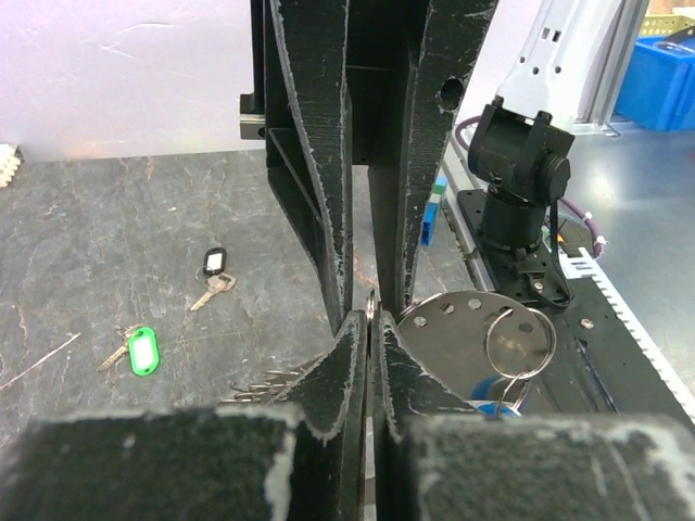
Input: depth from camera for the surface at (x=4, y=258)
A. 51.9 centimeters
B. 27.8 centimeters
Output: A. 51.9 centimeters
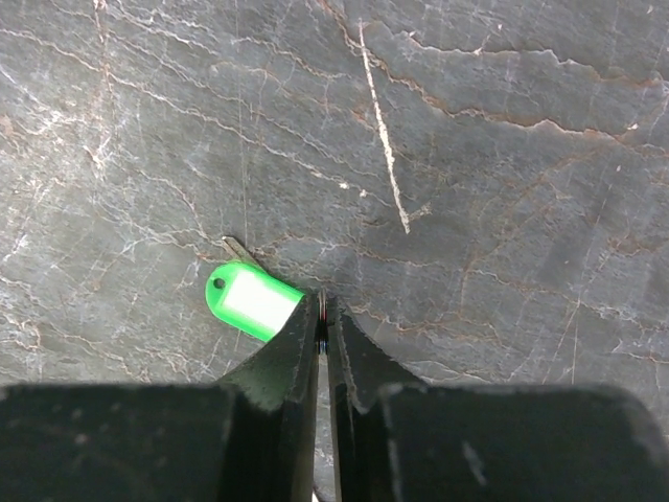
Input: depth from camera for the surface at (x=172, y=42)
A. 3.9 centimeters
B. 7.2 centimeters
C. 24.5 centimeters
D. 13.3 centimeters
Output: D. 13.3 centimeters
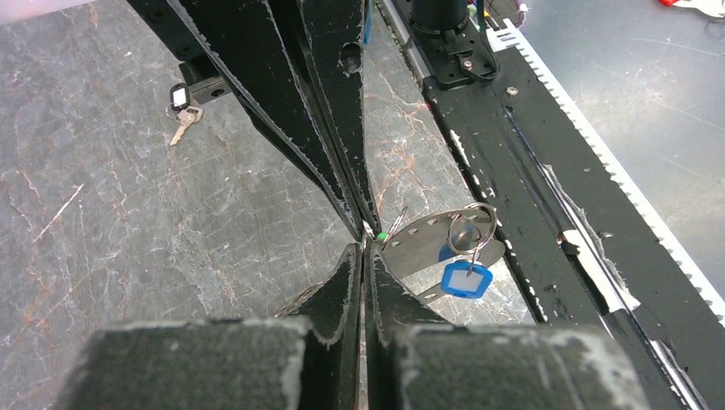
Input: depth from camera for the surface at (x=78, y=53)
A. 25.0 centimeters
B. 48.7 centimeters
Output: B. 48.7 centimeters
